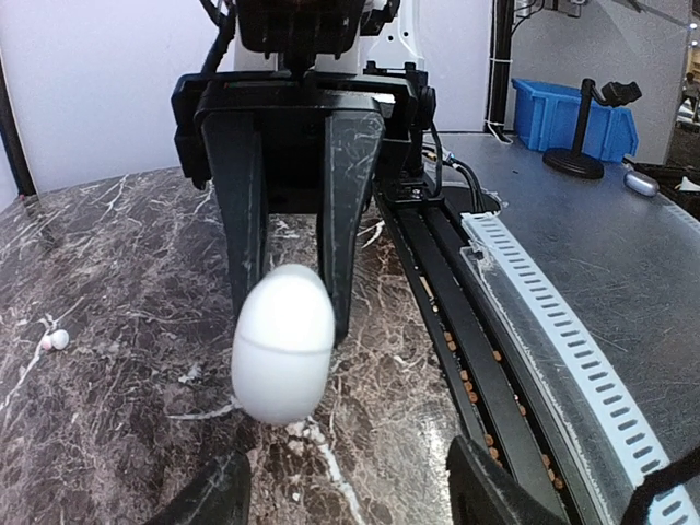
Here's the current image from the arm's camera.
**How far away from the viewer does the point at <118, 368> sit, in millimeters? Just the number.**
239

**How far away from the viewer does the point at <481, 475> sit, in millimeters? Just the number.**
72

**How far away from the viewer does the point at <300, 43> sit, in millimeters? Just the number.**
97

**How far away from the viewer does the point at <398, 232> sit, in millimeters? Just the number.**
382

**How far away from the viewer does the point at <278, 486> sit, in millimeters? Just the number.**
174

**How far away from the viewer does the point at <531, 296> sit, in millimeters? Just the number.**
285

